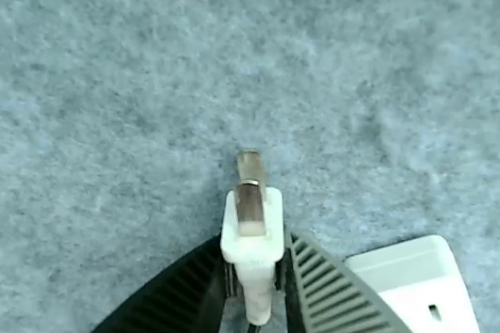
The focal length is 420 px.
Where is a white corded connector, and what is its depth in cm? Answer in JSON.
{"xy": [253, 216], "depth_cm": 10.1}
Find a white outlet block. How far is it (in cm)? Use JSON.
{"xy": [414, 275], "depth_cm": 11.5}
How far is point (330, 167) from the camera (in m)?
0.111
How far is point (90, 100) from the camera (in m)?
0.104
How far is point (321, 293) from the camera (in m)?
0.098
